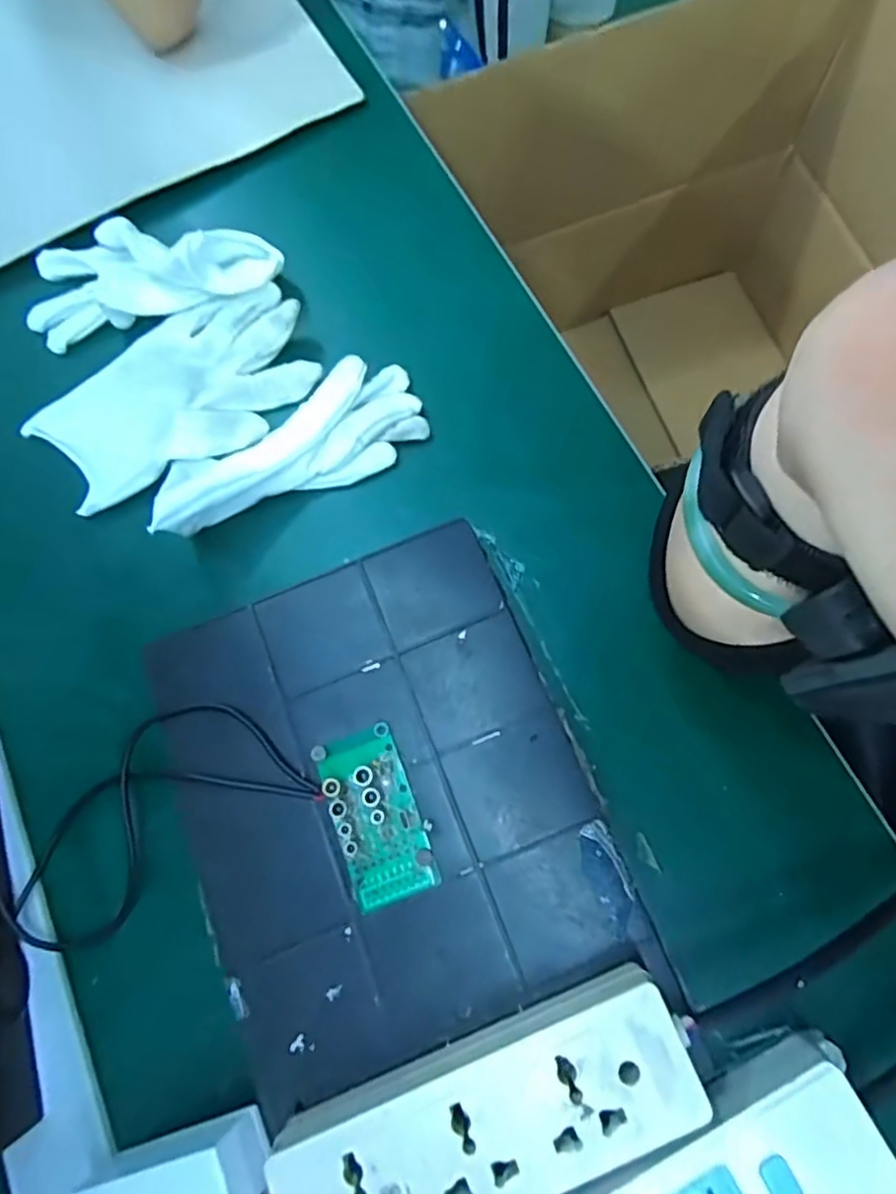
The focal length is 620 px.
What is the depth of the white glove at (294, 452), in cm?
35.9
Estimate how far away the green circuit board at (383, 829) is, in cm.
29.3
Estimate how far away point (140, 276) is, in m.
0.382
